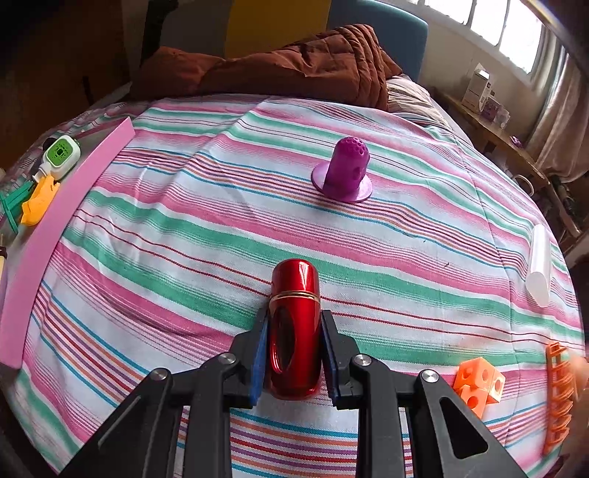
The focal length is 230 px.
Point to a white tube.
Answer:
[539, 265]

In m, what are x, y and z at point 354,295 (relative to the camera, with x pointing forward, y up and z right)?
(0.135, -0.023, 0.038)

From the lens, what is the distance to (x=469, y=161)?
27.3 centimetres

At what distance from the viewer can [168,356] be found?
10.1 centimetres

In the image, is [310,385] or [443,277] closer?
[310,385]

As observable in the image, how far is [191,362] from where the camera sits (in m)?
0.102

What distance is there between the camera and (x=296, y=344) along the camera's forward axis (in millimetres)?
96

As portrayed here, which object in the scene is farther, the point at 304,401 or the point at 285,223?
the point at 285,223

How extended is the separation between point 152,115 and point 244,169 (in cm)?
22.7

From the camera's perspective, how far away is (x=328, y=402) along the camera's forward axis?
9.8cm

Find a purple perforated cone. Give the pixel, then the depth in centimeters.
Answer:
(344, 171), 17.2 centimeters

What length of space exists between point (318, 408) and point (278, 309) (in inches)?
2.23

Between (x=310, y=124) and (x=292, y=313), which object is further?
(x=310, y=124)

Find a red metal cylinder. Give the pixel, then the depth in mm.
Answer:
(295, 316), 102 mm

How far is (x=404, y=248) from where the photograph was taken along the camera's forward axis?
0.523ft

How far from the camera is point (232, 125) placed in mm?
221

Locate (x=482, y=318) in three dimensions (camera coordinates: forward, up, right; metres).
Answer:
(0.129, -0.049, 0.151)

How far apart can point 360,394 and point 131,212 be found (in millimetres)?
197

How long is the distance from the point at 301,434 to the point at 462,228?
22.6 cm

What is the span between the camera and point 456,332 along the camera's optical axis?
0.404ft
